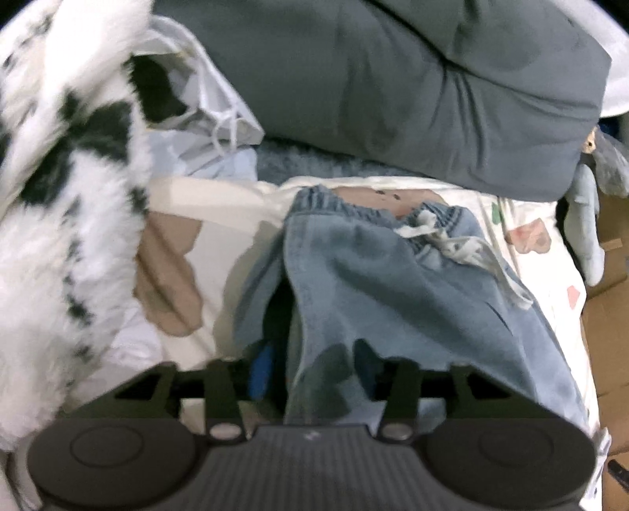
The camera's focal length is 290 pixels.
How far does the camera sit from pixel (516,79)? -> 28.1cm.
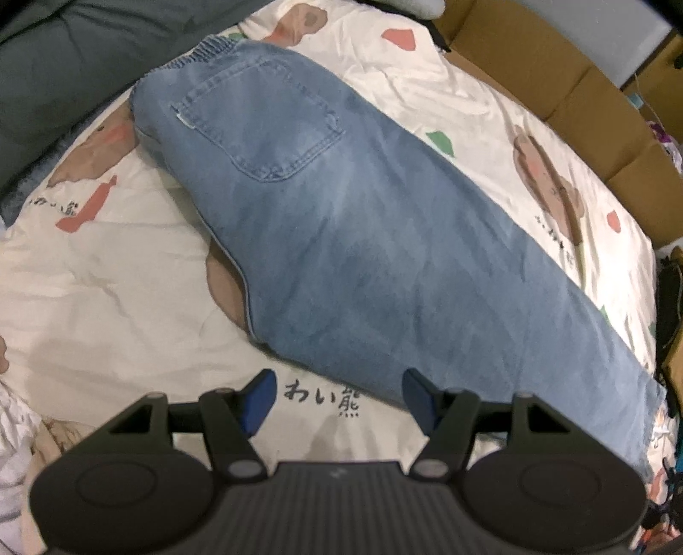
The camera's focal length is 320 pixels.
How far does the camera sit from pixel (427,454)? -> 6.6cm.
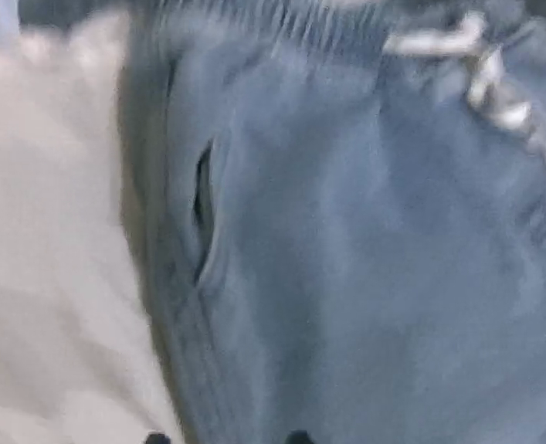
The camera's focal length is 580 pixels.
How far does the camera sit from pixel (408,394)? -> 27.1cm.
